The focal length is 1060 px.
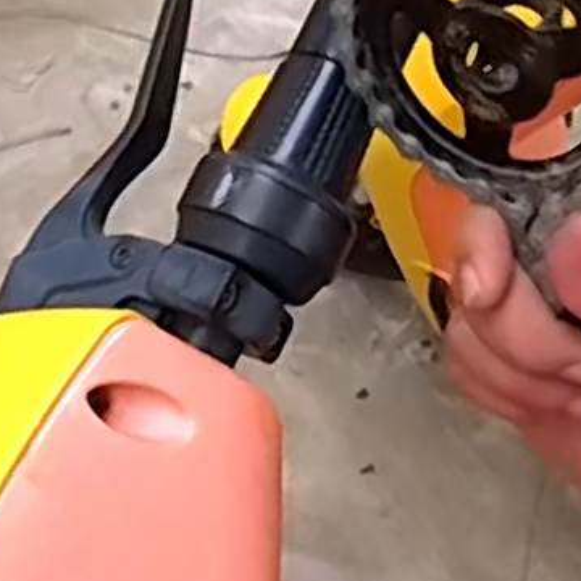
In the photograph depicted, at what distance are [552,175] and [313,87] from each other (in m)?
0.08

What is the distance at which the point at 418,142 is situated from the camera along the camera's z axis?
316 millimetres

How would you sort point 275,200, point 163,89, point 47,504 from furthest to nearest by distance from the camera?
point 163,89 → point 275,200 → point 47,504

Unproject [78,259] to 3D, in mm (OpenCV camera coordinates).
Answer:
(-67, -10, 332)

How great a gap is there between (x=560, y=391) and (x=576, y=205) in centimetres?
6.9

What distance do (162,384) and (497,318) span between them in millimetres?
103

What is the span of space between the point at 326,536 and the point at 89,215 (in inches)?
42.58

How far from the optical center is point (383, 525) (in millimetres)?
1363

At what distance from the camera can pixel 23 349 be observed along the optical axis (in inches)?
12.16

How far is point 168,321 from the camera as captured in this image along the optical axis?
0.31 metres

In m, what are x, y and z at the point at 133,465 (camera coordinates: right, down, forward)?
(-0.042, 0.046, 0.283)

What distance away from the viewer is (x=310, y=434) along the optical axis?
4.711 ft

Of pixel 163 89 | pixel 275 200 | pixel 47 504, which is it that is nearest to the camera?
pixel 47 504

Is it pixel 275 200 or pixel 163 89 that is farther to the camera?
pixel 163 89

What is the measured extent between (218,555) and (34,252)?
4.57 inches

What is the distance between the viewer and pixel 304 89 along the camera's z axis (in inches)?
12.59

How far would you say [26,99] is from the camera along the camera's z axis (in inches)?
65.69

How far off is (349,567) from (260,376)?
29.6cm

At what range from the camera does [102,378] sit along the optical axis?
0.943 ft

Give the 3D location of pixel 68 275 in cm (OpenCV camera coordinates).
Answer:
(-6.9, -0.5, 32.9)

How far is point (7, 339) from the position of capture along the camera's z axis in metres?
0.31

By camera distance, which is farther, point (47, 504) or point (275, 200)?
point (275, 200)
